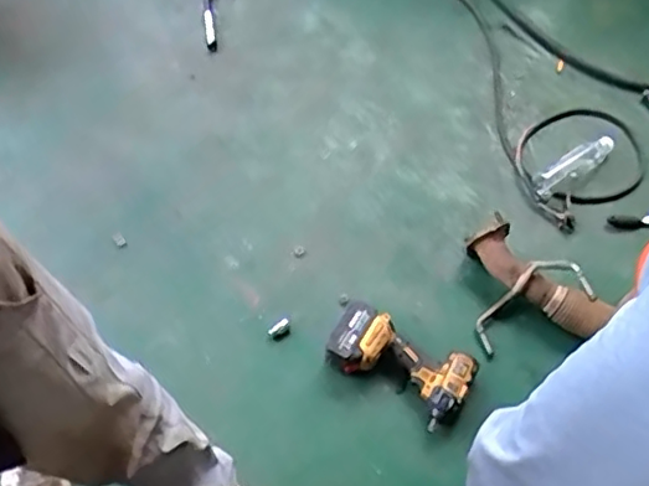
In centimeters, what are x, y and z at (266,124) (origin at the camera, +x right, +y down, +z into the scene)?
(-13.4, -27.3, 166.2)

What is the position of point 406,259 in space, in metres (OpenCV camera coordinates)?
(0.170, 0.035, 1.489)

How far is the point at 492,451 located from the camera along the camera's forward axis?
76.7 cm

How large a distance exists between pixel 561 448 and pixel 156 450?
1.563ft

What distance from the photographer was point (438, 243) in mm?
1485

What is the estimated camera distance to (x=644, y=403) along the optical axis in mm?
621

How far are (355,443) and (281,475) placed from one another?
141 mm

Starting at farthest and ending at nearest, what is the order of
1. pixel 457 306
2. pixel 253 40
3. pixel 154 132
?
pixel 253 40 > pixel 154 132 > pixel 457 306

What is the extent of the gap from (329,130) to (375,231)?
0.320 meters

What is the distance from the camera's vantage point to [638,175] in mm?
1619

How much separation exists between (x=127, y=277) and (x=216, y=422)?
1.121 feet

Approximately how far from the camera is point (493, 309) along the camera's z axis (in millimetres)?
1339

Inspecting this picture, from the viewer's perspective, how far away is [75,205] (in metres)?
1.486

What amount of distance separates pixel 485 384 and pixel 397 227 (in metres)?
0.369

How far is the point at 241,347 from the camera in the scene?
52.93 inches

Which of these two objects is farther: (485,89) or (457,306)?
(485,89)

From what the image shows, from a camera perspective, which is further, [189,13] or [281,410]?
[189,13]

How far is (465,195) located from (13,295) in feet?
3.550

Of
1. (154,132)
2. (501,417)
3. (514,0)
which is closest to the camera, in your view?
(501,417)

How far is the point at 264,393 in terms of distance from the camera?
1310 mm

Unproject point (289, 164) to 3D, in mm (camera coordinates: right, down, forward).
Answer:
(-76, -174, 1594)

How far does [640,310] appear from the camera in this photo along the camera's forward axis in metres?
0.674

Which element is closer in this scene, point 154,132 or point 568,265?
point 568,265
